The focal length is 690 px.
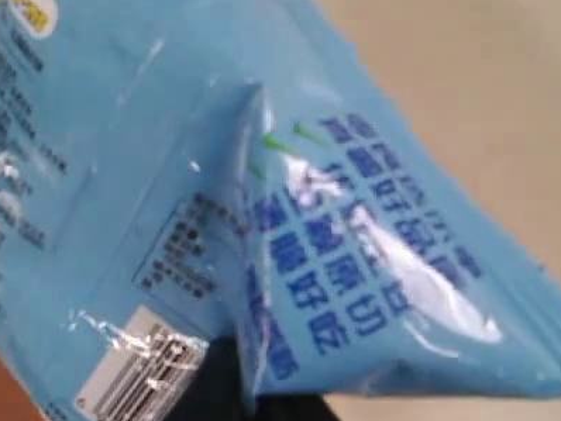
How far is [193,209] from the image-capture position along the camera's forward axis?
0.351 ft

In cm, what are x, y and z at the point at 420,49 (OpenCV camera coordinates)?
(3.8, -4.3, 19.2)

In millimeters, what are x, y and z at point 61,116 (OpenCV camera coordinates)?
(-37, -16, 115)

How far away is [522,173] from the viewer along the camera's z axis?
18.4cm

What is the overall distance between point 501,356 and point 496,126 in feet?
0.357

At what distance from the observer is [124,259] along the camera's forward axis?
11.3 centimetres

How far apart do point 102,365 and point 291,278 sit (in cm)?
4.4

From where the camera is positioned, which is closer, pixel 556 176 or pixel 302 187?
pixel 302 187

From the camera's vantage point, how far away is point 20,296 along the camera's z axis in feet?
0.399

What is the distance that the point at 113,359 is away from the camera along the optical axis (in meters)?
0.115

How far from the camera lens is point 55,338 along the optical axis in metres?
0.119

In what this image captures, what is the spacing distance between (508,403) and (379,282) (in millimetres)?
118

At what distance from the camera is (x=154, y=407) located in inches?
4.48

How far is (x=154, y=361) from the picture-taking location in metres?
0.113

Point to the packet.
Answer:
(206, 175)

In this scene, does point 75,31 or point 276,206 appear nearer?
point 276,206

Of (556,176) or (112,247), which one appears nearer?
(112,247)
